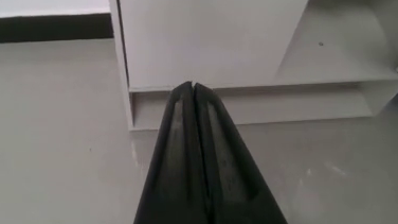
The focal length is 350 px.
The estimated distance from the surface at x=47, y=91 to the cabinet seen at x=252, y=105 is 15.9 inches.
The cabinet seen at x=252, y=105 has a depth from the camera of 26.9 inches.
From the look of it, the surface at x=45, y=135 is 24.1 inches from the camera.
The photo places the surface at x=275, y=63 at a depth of 21.0 inches.
